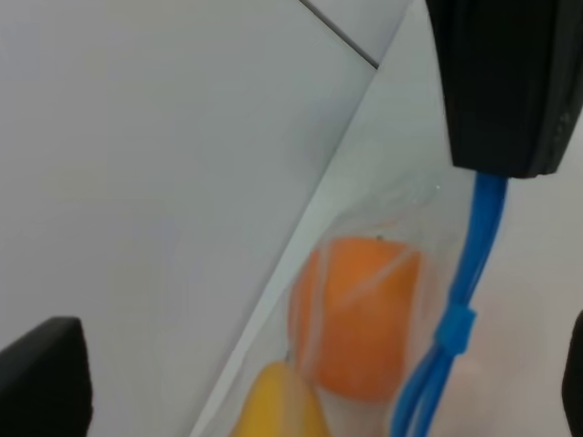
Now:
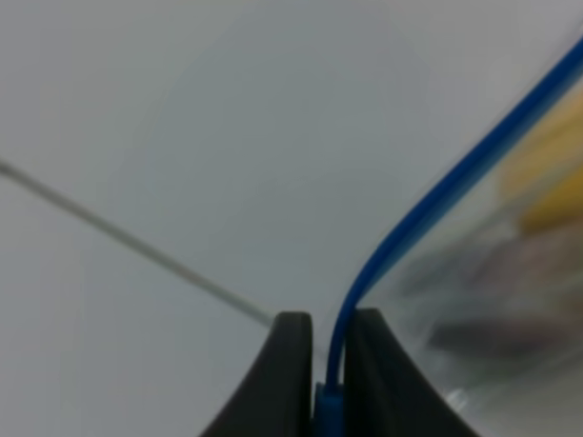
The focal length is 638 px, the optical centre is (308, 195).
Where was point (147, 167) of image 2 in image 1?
out of view
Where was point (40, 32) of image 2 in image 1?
out of view
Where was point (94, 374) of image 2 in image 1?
out of view
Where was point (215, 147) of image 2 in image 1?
out of view
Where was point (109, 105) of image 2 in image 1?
out of view
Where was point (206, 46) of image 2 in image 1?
out of view
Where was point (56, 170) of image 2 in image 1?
out of view
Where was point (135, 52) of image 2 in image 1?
out of view
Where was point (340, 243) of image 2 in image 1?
out of view
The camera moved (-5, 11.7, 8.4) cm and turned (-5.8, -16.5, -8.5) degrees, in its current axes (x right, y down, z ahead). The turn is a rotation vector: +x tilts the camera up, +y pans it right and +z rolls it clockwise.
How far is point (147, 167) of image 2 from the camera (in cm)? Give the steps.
Same point in image 1: out of view, so can't triangulate
Depth ≈ 35.7 cm
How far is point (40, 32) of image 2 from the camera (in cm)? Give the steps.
Same point in image 1: out of view, so can't triangulate
Depth ≈ 34.5 cm
